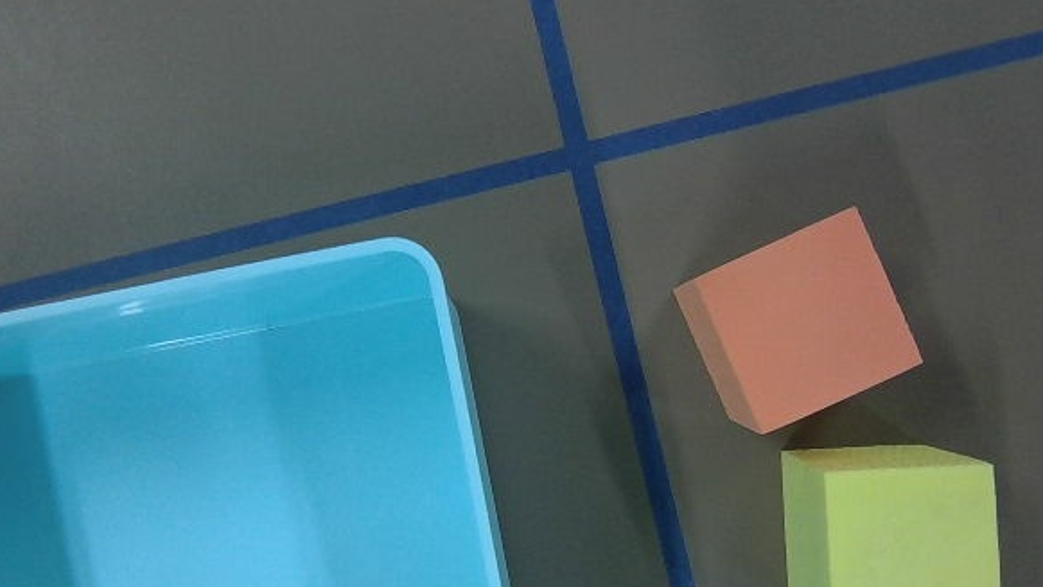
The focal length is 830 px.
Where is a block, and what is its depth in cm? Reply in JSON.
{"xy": [796, 324], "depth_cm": 29.8}
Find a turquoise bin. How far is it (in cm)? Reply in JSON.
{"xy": [241, 577], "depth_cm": 36.1}
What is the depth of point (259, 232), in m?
0.360
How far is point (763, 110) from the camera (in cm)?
35.4
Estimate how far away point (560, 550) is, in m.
0.361
